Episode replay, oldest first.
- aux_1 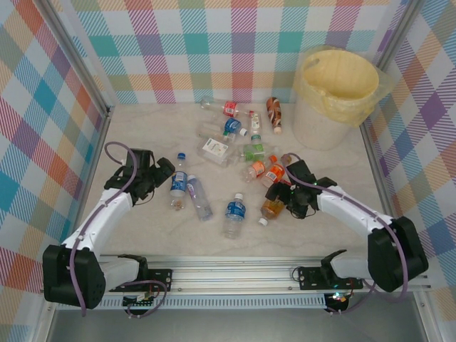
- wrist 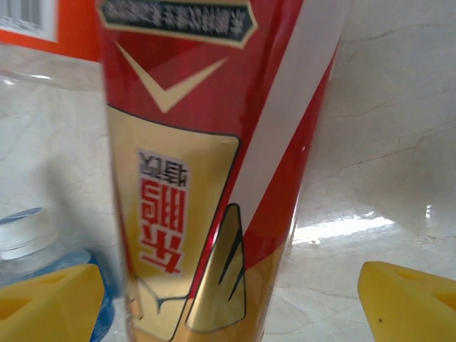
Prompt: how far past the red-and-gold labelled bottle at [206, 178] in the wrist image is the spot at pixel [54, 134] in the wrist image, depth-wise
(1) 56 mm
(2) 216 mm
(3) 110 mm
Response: (3)

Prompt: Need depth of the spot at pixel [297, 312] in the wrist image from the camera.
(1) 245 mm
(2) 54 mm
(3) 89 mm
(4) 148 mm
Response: (4)

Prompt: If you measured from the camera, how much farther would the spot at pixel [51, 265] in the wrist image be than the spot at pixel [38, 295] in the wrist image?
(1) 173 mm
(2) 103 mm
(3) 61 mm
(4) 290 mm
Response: (2)

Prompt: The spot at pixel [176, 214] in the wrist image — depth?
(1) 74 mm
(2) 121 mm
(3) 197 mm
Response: (1)

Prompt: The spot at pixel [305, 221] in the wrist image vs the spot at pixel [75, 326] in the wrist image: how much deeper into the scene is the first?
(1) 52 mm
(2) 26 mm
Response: (1)

